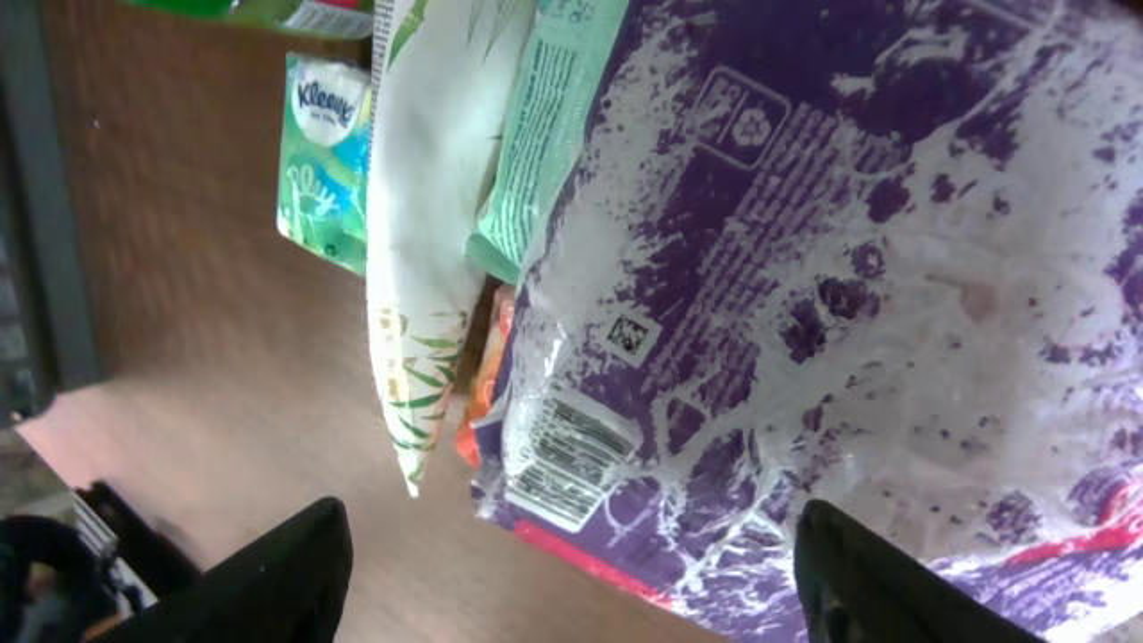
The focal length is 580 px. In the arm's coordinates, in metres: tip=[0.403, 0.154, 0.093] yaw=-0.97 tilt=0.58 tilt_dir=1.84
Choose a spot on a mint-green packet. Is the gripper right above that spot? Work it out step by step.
Mint-green packet: pixel (327, 108)
Going straight down, the gripper lands at: (741, 365)
Gap right in the image ≈ -0.144 m
Gap up in the image ≈ 0.078 m
Image right, in the arm's axes = (cos(yaw), sin(yaw)) = (cos(-0.97), sin(-0.97)) = (0.565, -0.825)
Image up, in the arm's axes = (-sin(yaw), cos(yaw)) = (0.825, 0.565)
Move = gap right × image right + gap up × image up = -0.144 × (0.565, -0.825) + 0.078 × (0.825, 0.565) = (-0.017, 0.163) m
Target = tip + move = (0.403, 0.154) + (-0.017, 0.163) = (0.386, 0.317) m
Length of the move = √((-0.017)² + 0.163²) = 0.164 m
Lined up (within 0.02 m)? 0.164 ≥ 0.02, so no
